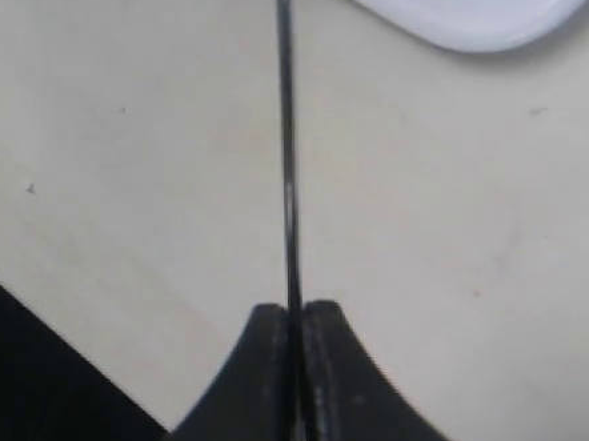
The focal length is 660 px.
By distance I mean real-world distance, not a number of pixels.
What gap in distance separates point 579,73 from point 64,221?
0.552 feet

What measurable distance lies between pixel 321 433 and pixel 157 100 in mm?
153

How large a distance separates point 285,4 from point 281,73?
0.067 ft

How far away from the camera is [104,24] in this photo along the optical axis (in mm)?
207

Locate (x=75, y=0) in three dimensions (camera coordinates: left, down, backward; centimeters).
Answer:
(7.0, -7.0, -20.7)

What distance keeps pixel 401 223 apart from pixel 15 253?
136 millimetres

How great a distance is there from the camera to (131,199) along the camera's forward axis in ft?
0.716

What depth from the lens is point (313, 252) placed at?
8.17 inches

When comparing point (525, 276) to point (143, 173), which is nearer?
point (525, 276)

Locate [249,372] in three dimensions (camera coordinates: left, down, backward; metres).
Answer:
(0.006, 0.021, -0.092)

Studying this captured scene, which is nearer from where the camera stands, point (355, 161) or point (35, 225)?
point (355, 161)

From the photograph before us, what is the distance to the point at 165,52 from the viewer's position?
8.04 inches

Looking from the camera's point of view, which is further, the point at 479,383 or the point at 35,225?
the point at 35,225

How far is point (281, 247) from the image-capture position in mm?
210

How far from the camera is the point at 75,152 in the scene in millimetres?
219

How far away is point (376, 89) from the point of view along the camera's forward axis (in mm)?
192

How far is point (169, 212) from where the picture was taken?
21.6 centimetres

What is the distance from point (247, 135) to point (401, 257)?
61mm

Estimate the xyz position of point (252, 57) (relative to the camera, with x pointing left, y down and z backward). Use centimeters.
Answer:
(1.3, -5.0, -19.8)

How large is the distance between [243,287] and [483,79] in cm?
9.9

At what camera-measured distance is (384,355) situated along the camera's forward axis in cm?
21.0
